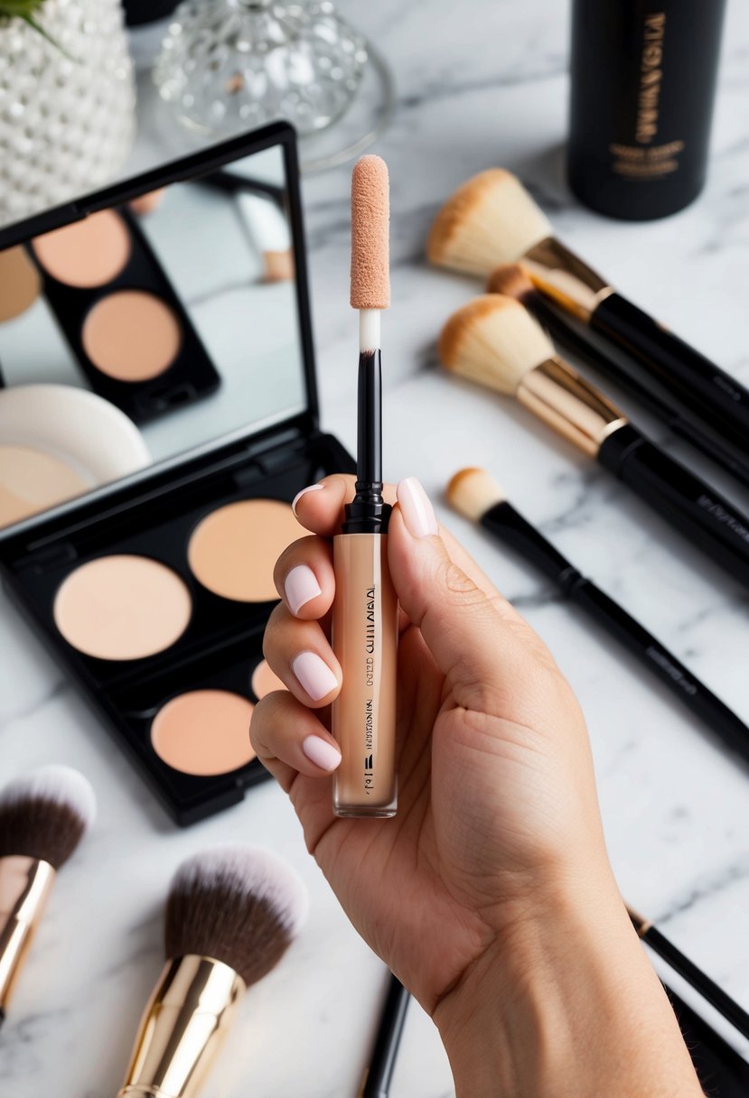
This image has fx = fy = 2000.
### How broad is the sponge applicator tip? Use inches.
0.3 inches

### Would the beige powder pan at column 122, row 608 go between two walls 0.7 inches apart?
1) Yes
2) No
2)

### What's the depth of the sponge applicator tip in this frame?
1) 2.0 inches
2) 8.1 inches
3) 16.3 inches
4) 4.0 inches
3)

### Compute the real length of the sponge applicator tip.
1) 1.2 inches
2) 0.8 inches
1)

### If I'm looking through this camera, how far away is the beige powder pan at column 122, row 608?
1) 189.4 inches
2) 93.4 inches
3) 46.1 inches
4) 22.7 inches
4)

